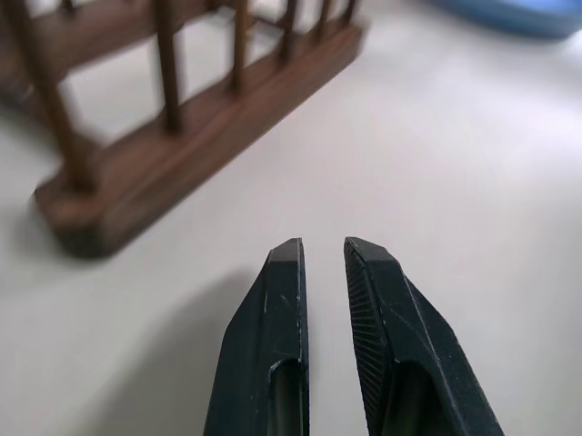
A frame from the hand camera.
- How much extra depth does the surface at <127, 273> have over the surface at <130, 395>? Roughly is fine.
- 21 mm more distance.
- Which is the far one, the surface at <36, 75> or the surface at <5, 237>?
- That's the surface at <5, 237>.
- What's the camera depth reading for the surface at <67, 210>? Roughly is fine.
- 103 mm or so.
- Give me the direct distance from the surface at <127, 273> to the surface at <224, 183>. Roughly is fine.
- Close to 50 mm.
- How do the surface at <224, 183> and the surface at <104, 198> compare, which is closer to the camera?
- The nearer one is the surface at <104, 198>.
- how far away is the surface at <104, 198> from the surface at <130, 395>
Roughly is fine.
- Looks like 56 mm.
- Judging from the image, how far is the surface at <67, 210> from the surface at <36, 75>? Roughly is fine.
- Roughly 37 mm in a straight line.
